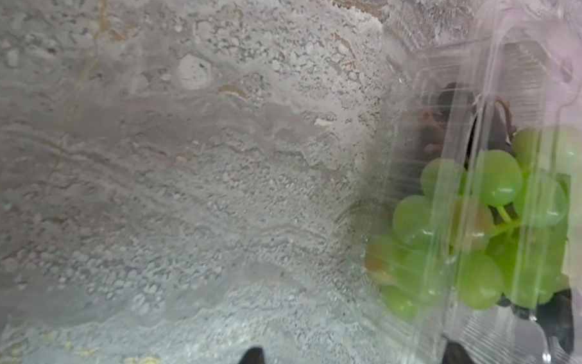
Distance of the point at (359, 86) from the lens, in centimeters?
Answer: 17.5 centimeters
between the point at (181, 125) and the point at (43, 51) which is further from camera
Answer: the point at (181, 125)
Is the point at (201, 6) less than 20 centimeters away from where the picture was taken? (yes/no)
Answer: yes
